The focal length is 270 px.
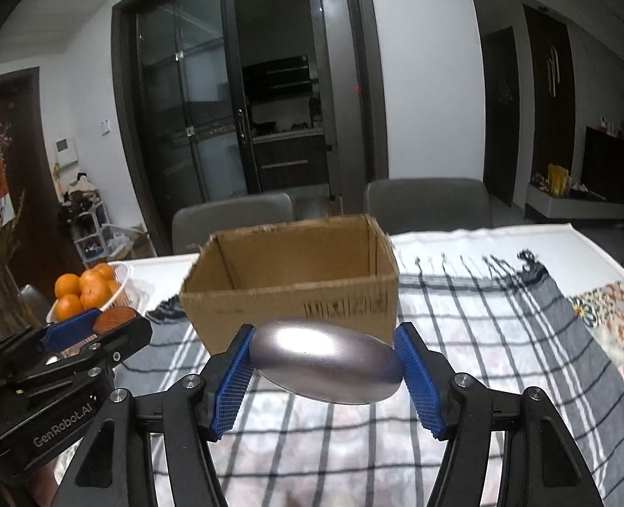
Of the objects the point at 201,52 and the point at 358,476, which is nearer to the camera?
the point at 358,476

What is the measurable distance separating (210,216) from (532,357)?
75.9cm

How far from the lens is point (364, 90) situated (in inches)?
48.00

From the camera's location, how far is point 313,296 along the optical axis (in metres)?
0.249

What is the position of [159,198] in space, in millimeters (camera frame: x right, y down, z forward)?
(-1057, -380, 1604)

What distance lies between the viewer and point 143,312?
1.579 ft

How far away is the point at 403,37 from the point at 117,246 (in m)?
2.089

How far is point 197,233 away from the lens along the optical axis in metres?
0.685

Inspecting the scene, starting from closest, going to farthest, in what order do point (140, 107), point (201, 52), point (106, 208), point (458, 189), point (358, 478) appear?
point (358, 478) → point (458, 189) → point (201, 52) → point (140, 107) → point (106, 208)

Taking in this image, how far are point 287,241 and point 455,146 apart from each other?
4.267 ft

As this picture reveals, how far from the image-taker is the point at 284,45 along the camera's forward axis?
2543 millimetres

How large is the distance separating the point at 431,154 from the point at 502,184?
77.51 inches

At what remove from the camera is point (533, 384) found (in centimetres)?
22.6

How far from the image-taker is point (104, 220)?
4.782 feet

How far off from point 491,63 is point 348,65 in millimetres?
2261

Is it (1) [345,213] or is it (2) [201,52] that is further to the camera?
(1) [345,213]

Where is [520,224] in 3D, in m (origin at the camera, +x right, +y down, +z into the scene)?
(2.022, -0.299, 2.011)

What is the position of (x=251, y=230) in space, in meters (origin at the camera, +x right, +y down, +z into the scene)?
(-0.087, -0.033, 0.377)

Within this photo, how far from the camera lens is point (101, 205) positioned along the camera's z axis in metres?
1.423

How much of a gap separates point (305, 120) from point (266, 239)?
3.380 metres

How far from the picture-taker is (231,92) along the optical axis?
122.7 cm

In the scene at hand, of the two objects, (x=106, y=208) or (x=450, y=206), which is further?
(x=106, y=208)

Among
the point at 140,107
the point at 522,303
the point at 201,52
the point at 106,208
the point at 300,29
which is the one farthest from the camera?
the point at 300,29
